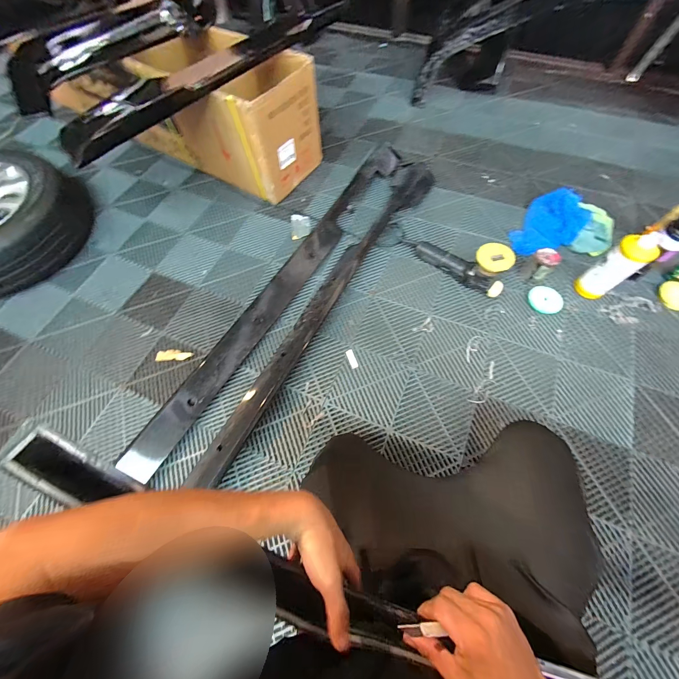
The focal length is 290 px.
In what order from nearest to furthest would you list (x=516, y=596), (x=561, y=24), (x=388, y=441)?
(x=516, y=596) → (x=388, y=441) → (x=561, y=24)

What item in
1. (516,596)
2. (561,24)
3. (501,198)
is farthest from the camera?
(561,24)

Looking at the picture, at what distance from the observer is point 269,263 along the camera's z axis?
1047mm

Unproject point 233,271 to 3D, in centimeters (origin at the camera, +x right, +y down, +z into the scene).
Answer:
(-38.5, -24.7, 105.4)

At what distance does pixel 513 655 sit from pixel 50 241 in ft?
5.532

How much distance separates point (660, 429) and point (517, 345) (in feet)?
1.302

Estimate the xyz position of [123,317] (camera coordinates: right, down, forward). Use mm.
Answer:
(-732, -74, 981)

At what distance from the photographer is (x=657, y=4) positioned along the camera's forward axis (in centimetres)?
116.1

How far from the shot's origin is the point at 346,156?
127.9cm

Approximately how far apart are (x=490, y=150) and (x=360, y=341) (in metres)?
1.111

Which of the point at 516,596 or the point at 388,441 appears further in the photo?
the point at 388,441

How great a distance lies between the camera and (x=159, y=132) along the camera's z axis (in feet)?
3.993

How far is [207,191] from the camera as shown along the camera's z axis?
1.259m

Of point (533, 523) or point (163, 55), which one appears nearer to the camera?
point (533, 523)

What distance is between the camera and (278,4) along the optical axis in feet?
5.490

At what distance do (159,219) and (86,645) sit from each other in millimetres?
1362

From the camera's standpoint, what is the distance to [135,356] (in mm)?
928

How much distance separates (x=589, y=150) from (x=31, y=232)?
7.581 ft

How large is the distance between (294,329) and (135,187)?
1.090 meters

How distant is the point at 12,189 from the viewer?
3.427ft

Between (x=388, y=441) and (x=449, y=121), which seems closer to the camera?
(x=388, y=441)

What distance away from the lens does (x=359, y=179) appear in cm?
115.4

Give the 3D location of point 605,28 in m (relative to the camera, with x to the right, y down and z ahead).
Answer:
(1.163, -1.361, 1.269)
